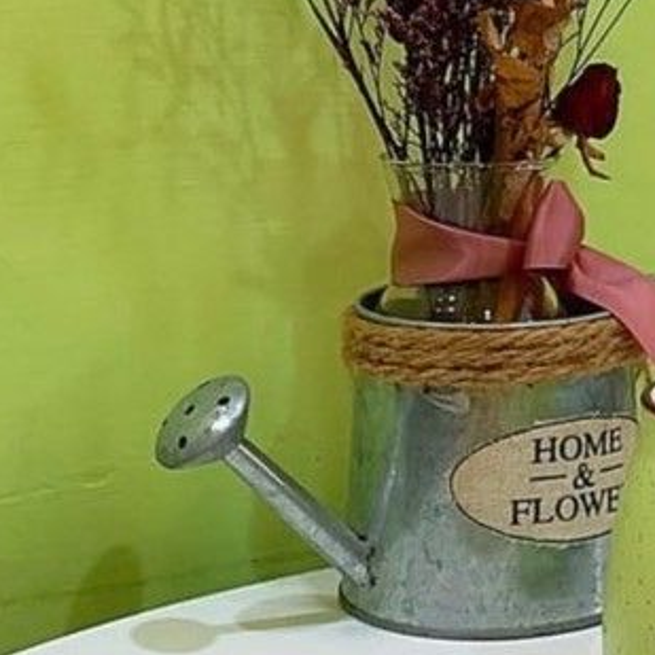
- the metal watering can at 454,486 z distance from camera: 79.2 cm
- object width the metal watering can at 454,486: 8.0 cm
